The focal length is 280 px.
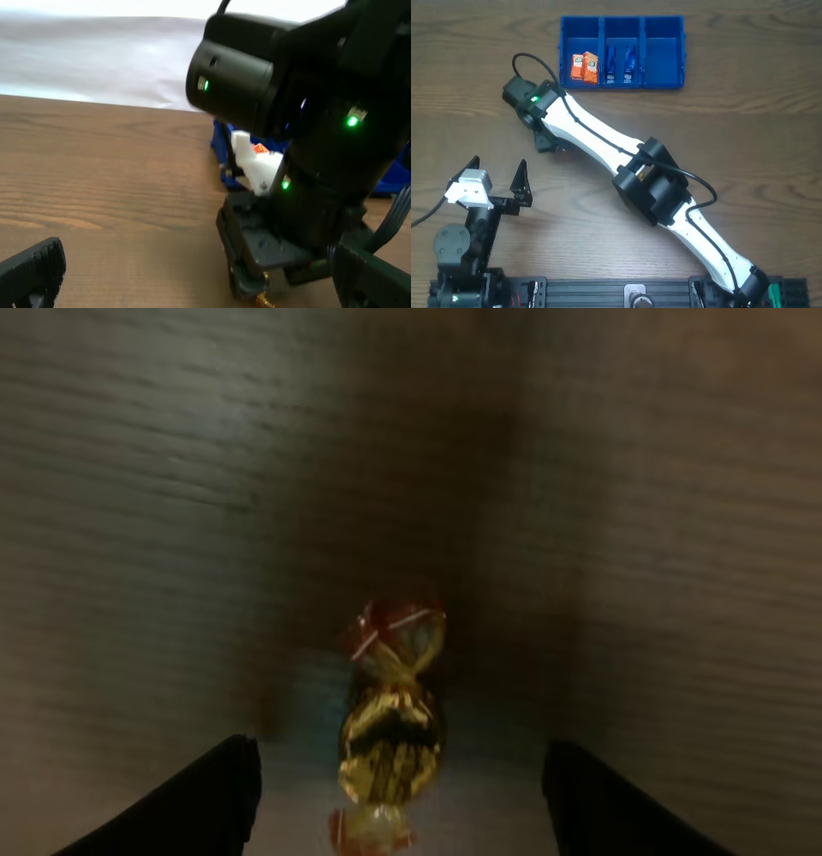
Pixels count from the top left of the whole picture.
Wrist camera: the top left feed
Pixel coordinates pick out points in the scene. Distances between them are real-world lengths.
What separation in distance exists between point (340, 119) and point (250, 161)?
0.352ft

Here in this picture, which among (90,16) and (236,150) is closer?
(236,150)

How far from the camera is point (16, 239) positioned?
0.900 feet

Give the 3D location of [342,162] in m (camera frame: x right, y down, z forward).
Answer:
(0.071, 0.005, 0.147)

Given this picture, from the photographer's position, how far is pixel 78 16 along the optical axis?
19.49 inches

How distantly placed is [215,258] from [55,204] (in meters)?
0.199

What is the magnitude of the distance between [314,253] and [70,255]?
0.746ft

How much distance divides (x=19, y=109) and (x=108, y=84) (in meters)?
0.173

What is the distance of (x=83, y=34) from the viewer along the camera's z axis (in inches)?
20.16

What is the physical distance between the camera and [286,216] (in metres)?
0.182

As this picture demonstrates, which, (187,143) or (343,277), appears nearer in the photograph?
(343,277)

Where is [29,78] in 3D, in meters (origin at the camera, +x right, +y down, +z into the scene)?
(-0.357, -0.154, 0.544)

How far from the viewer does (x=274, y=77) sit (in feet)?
0.492

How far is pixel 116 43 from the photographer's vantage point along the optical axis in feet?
1.722

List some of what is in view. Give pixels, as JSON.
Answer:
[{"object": "blue tray", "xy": [404, 171]}]

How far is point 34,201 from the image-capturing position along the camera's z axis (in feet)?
1.056

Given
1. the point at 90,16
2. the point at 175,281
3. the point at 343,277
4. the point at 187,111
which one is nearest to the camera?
the point at 343,277

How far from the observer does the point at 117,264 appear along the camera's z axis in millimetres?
271
